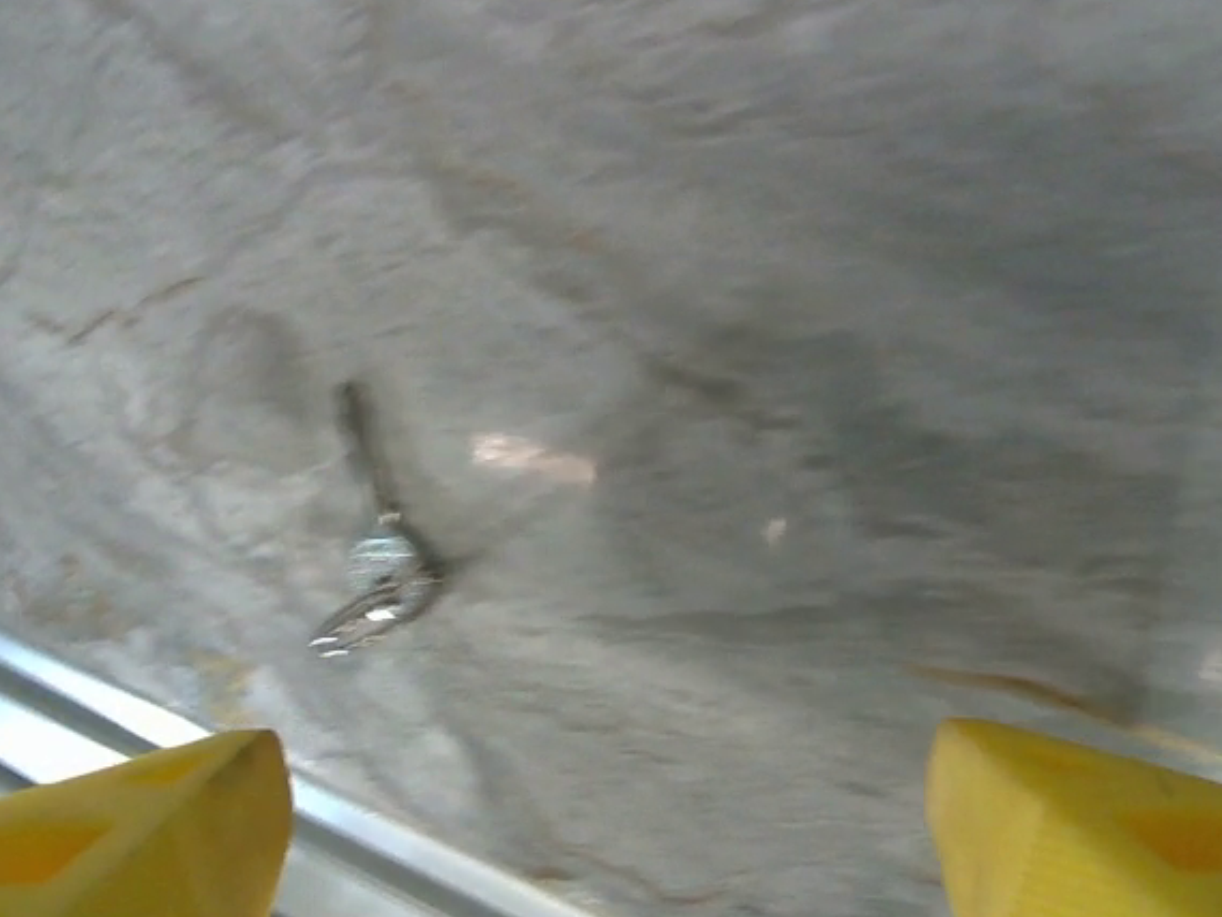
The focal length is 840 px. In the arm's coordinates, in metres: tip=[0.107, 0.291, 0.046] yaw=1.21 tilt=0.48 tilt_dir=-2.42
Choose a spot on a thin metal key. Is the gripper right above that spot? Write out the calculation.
Thin metal key: at (394, 568)
Where the gripper would land: (698, 650)
Offset right in the image ≈ -0.051 m
Offset up in the image ≈ 0.007 m
Image right, in the arm's axes = (cos(yaw), sin(yaw)) = (cos(1.21), sin(1.21)) = (0.353, 0.936)
Image up, in the arm's axes = (-sin(yaw), cos(yaw)) = (-0.936, 0.353)
Move = offset right × image right + offset up × image up = -0.051 × (0.353, 0.936) + 0.007 × (-0.936, 0.353) = (-0.025, -0.045) m
Goal = tip + move = (0.107, 0.291) + (-0.025, -0.045) = (0.082, 0.246) m
Length of the move = √((-0.025)² + (-0.045)²) = 0.051 m
Lined up (within 0.02 m)? 0.051 ≥ 0.02, so no
